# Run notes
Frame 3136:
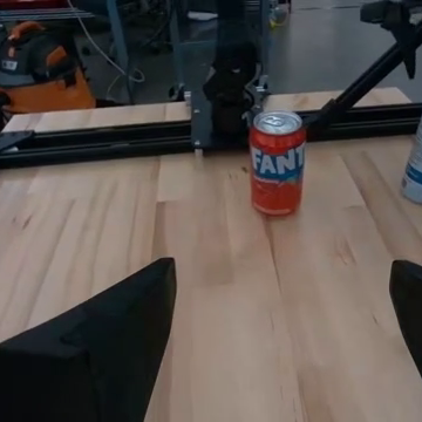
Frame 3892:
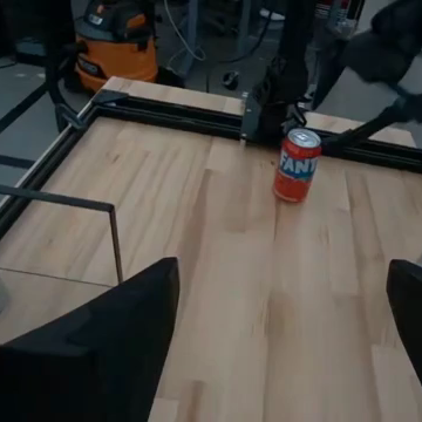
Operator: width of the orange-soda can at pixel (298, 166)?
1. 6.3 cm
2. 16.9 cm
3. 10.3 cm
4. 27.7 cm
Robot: 1.
